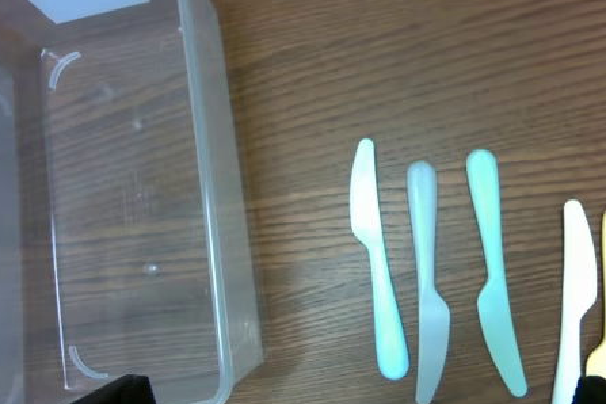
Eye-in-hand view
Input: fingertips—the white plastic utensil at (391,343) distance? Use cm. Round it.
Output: 23 cm.
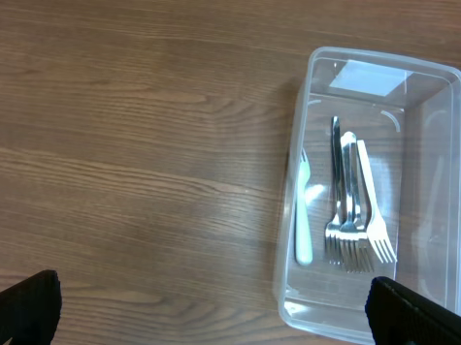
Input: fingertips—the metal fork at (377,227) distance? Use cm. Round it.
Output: 39 cm.
